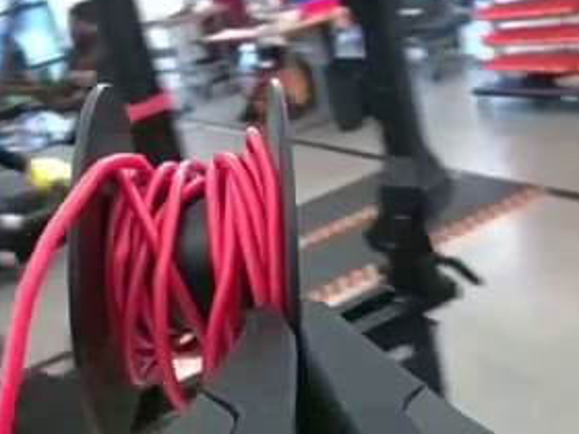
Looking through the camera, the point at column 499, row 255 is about 2.6 meters away.
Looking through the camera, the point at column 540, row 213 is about 2.9 meters away.
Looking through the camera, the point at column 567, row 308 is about 2.1 meters away.
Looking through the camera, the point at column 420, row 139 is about 0.7 meters away.
